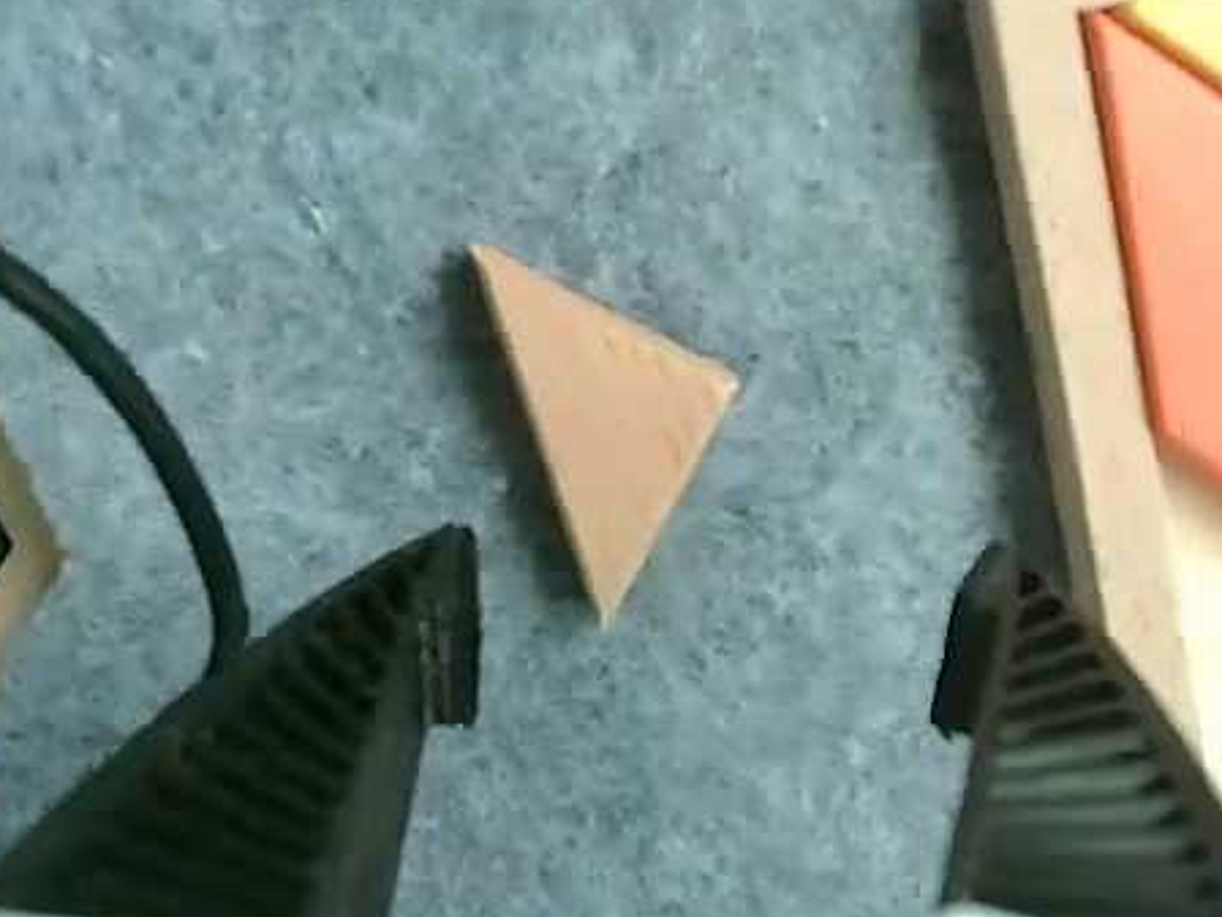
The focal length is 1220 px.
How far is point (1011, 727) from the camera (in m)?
0.094
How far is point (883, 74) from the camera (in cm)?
14.8
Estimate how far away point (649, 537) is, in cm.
14.5
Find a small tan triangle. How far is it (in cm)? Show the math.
Position in the image: (627, 406)
Opposite edges: (536, 436), (727, 370)
Size in pixels = √((727 − 536)² + (436 − 370)²) = 202 px
Physical size ≈ 2.4 cm
Distance = focal length × physical size / size in pixels = 1220 × 2.4 / 202 = 14.5 cm
